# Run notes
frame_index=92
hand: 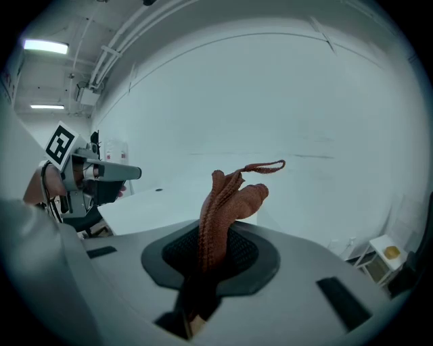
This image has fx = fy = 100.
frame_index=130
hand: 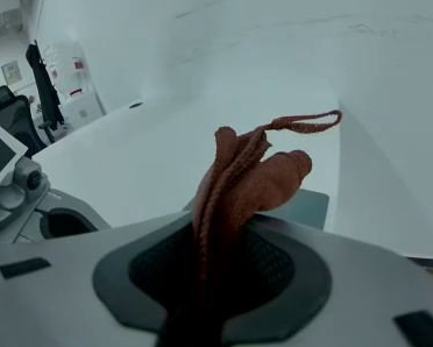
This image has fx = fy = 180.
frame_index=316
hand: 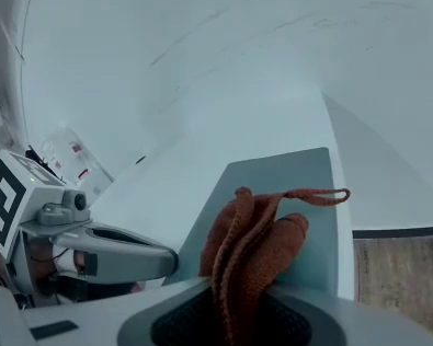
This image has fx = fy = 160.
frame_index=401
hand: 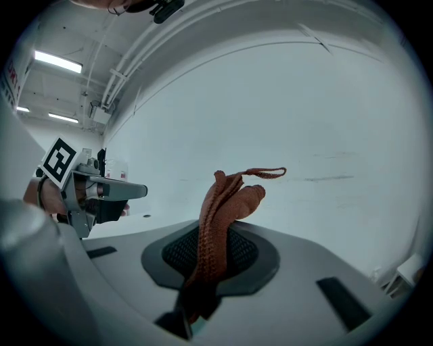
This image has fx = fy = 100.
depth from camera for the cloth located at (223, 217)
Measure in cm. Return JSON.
{"value_cm": 8.1}
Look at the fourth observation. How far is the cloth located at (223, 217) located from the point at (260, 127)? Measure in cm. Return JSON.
{"value_cm": 54.9}
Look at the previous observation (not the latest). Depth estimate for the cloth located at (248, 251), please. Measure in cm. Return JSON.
{"value_cm": 8.4}
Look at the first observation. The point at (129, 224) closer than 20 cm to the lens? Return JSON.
{"value": false}
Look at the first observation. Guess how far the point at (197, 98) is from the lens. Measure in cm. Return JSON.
{"value_cm": 72.3}
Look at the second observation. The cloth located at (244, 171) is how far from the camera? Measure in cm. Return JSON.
{"value_cm": 9.8}
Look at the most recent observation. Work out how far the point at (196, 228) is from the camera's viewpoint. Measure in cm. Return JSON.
{"value_cm": 7.8}
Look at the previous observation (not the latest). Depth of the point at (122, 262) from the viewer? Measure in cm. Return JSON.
{"value_cm": 11.6}
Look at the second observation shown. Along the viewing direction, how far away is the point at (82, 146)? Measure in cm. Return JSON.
{"value_cm": 49.3}
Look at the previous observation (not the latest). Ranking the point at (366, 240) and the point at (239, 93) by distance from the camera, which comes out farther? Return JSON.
{"value": "point at (366, 240)"}
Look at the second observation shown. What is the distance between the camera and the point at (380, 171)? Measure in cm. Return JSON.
{"value_cm": 43.3}
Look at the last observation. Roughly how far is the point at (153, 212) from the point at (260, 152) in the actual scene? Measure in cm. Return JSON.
{"value_cm": 97.6}
